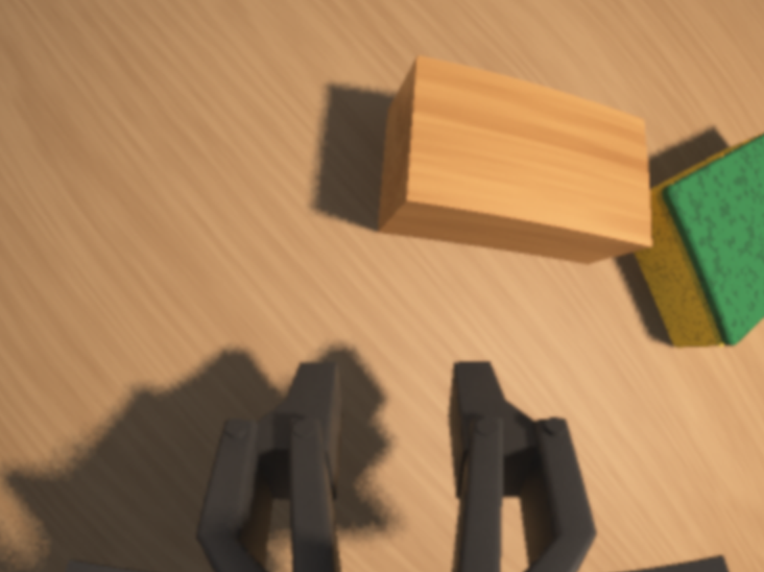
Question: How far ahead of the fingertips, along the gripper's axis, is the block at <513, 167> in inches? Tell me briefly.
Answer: 1.8 inches along the approach axis.

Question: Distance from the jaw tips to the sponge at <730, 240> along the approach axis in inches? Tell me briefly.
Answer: Approx. 2.2 inches.

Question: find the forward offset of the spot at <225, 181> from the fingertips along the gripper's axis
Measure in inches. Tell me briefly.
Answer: Roughly 2.4 inches.

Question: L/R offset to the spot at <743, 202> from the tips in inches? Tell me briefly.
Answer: From here, 5.4 inches to the right.

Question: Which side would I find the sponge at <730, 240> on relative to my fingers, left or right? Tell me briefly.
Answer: Right, no doubt.

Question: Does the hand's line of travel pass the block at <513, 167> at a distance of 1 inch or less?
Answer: Nope.

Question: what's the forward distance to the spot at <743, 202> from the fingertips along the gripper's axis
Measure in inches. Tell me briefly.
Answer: About 2.8 inches, forward only.

